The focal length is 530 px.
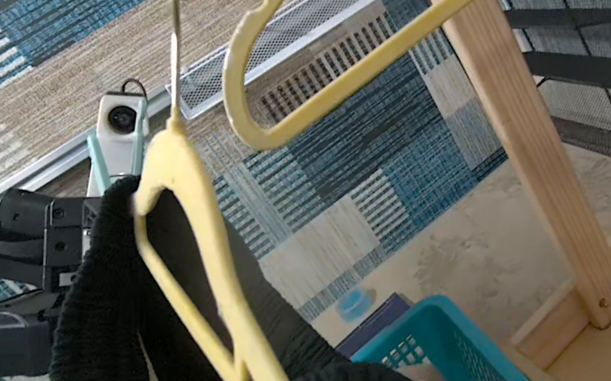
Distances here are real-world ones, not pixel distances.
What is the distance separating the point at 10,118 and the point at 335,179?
17.96 inches

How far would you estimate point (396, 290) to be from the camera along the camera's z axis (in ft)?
2.615

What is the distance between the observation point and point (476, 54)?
0.407 meters

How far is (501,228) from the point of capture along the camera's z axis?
2.435 ft

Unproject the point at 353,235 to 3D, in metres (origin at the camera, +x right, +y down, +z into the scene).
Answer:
(0.092, 0.072, 0.953)

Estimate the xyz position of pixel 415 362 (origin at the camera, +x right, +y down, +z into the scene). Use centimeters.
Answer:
(11.7, 16.5, 54.9)

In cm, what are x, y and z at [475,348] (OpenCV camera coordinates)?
(15.1, 12.9, 45.6)

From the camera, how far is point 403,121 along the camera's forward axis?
0.919 m

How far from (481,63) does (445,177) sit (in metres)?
0.566

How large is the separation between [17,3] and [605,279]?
2.596 feet

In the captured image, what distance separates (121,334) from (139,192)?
69 mm

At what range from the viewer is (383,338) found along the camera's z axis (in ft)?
1.795

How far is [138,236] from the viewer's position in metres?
0.322

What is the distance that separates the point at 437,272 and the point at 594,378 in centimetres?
31.6

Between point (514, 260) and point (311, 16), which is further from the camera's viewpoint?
point (311, 16)

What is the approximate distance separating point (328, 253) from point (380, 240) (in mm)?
94

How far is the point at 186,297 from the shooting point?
29.8 cm

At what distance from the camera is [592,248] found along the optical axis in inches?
18.59

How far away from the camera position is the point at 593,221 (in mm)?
467
